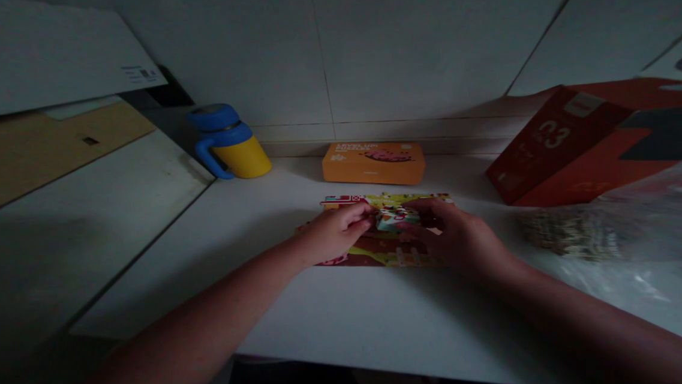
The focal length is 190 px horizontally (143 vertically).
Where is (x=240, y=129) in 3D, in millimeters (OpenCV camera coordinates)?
(-217, -178, 402)

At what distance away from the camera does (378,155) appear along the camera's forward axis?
1.359 feet

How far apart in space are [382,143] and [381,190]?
16.7cm

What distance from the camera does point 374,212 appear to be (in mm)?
290

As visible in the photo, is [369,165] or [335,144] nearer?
[369,165]

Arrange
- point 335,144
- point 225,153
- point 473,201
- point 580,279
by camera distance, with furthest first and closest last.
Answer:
point 335,144
point 225,153
point 473,201
point 580,279

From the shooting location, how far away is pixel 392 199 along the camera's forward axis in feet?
1.27

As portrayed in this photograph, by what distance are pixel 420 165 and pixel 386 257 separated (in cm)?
25.2

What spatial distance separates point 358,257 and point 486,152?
47.3cm

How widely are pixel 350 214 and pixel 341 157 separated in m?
0.21

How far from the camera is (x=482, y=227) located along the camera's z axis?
0.22 metres

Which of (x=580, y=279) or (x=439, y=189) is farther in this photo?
(x=439, y=189)

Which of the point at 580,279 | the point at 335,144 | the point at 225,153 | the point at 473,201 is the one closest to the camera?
the point at 580,279

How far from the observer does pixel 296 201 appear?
412 mm

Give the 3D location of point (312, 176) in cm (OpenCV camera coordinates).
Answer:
(-7.2, -5.2, 46.9)

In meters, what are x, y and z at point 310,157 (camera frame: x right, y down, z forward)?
(-0.086, -0.128, 0.528)

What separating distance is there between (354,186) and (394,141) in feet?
0.66

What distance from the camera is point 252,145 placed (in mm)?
438

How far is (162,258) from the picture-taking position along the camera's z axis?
0.33 m

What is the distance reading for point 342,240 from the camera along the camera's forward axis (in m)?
0.25

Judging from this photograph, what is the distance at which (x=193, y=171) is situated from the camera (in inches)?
18.59

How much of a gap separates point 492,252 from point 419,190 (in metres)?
0.22

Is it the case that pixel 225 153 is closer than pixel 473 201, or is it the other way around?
pixel 473 201
